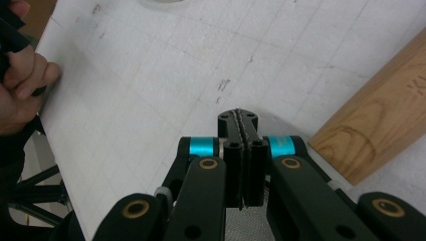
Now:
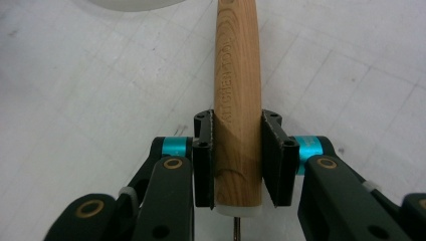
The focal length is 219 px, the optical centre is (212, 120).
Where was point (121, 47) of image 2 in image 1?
[174, 24]
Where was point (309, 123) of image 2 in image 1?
[362, 51]
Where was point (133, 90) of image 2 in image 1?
[183, 58]
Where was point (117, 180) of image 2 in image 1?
[169, 137]
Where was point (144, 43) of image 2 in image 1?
[192, 16]
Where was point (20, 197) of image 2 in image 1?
[102, 157]
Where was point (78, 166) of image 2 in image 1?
[141, 128]
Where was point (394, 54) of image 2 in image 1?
out of view
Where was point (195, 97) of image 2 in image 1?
[237, 52]
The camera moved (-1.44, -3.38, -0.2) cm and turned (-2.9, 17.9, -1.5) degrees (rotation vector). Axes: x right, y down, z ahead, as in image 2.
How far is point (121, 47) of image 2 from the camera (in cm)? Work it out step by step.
Same point in image 1: (174, 24)
Lens distortion: small
With the camera's turn undone = (174, 24) rotated by (2.9, -17.9, 1.5) degrees = (98, -4)
Parallax in y = -4 - 47 = -51 px
Pixels from centre = -4 - 120 = -124 px
Depth = (focal length × move down - pixels from centre × move ahead) / parallax = (219 × (-3.38) - (-124) × (-0.2)) / (-51) = (-740.22 - 24.8) / (-51) = -765.02 / (-51) = 15.0 cm
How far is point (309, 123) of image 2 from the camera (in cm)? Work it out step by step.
Same point in image 1: (362, 51)
Lens distortion: small
With the camera's turn undone = (362, 51) rotated by (2.9, -17.9, 1.5) degrees = (280, 52)
Parallax in y = 52 - 123 = -71 px
Pixels from centre = 52 - 120 = -68 px
Depth = (focal length × move down - pixels from centre × move ahead) / parallax = (219 × (-3.38) - (-68) × (-0.2)) / (-71) = (-740.22 - 13.6) / (-71) = -753.82 / (-71) = 10.6 cm
